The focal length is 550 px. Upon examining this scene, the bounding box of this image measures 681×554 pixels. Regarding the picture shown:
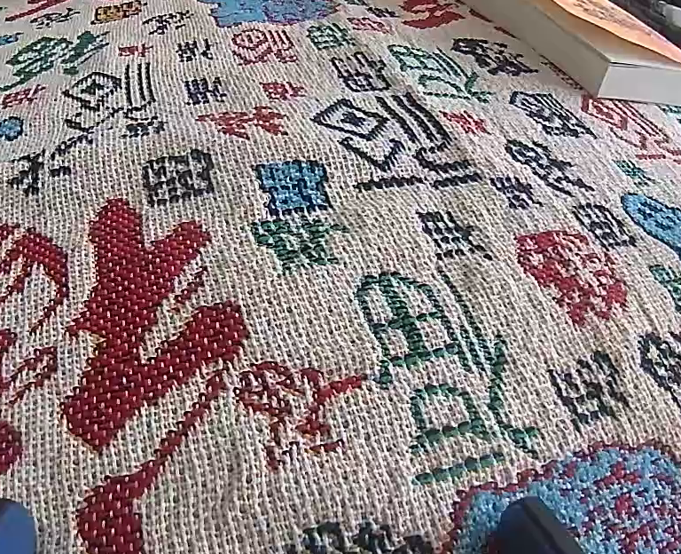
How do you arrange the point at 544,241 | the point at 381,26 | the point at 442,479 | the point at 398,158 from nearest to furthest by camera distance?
the point at 442,479
the point at 544,241
the point at 398,158
the point at 381,26

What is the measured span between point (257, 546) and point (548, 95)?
0.252 m

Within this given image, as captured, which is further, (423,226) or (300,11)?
(300,11)

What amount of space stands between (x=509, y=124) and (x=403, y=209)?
0.289 ft

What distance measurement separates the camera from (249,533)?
103 mm

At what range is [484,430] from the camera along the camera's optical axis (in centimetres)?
12.5

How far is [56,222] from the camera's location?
6.35 inches

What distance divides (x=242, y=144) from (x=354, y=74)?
0.088m

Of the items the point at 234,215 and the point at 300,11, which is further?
the point at 300,11

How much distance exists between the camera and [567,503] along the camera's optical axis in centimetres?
11.4

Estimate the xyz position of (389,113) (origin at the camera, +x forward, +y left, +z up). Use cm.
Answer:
(22.0, -2.2, 6.8)

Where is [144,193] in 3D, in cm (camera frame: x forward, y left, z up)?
(17.3, 6.4, 2.9)

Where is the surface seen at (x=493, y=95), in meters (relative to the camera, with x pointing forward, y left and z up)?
(0.250, -0.076, 0.089)

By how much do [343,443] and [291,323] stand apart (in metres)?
0.036

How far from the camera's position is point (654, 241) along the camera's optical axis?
0.619ft

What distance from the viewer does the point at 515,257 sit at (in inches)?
6.67

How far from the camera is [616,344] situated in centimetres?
14.8

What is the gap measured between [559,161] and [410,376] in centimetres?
13.4

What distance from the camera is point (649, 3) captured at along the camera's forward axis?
1.819ft

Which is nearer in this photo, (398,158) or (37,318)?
(37,318)

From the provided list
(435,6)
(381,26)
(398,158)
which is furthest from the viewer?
(435,6)

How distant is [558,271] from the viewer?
16.8 centimetres

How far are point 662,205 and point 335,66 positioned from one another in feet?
0.532
